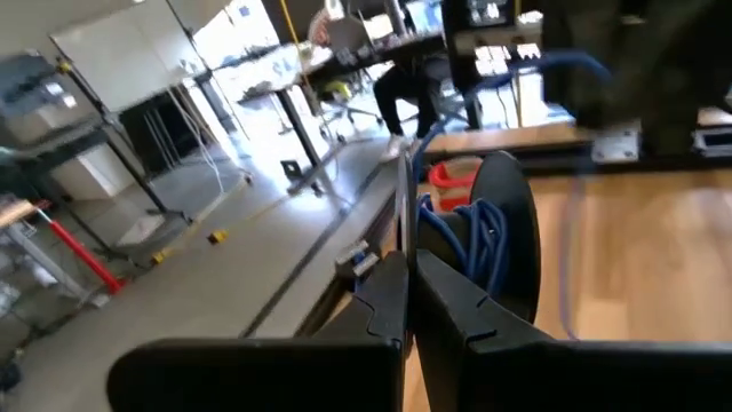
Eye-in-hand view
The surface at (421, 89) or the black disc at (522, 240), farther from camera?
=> surface at (421, 89)
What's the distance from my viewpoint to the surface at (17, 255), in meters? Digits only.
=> 2.77
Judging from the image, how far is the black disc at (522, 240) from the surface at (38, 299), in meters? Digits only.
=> 3.98
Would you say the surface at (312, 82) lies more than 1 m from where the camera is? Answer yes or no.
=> yes
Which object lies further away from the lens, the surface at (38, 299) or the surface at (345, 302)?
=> surface at (38, 299)
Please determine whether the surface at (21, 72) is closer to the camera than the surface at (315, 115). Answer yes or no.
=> yes
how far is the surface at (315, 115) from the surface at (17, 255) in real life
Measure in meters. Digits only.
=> 2.68
